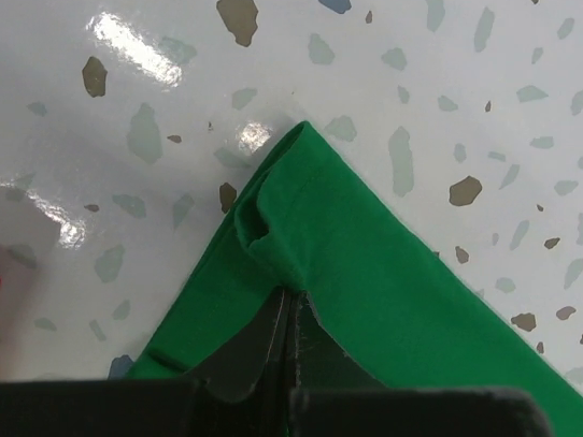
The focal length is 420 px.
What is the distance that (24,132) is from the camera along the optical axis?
157 mm

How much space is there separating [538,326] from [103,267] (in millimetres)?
232

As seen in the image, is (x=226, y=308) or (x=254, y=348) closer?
(x=254, y=348)

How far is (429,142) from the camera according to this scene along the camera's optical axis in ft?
0.636

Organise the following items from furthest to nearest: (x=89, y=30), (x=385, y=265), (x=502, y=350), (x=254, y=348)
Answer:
(x=502, y=350), (x=385, y=265), (x=89, y=30), (x=254, y=348)

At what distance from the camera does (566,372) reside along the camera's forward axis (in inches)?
9.75

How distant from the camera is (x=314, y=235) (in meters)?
0.174

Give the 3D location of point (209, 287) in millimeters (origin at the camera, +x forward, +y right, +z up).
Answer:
(181, -35, -30)

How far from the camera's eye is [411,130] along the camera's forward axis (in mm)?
191

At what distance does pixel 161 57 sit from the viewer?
16.2 centimetres

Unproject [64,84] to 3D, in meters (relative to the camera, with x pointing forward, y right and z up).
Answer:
(0.157, -0.083, 0.049)

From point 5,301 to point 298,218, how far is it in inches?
4.68

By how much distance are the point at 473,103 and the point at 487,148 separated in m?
0.024

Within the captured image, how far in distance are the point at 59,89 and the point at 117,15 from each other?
0.034m

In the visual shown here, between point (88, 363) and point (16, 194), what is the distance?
0.075 m

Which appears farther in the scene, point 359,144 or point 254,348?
point 359,144

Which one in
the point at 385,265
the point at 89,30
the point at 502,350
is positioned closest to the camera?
the point at 89,30

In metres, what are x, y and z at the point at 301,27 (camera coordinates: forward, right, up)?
(0.171, 0.004, 0.077)

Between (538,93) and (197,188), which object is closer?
(197,188)

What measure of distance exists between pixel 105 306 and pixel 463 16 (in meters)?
0.200

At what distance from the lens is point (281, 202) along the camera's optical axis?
0.557 ft

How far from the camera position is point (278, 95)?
17.4 centimetres

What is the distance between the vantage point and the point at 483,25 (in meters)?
0.188
